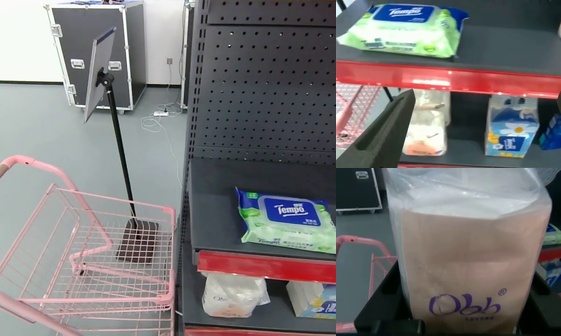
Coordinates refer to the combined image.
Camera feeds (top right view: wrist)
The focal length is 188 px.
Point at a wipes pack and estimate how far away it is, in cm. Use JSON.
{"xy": [404, 31], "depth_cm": 29.7}
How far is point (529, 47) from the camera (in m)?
0.361
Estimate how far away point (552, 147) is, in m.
0.674
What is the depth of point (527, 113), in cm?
52.3
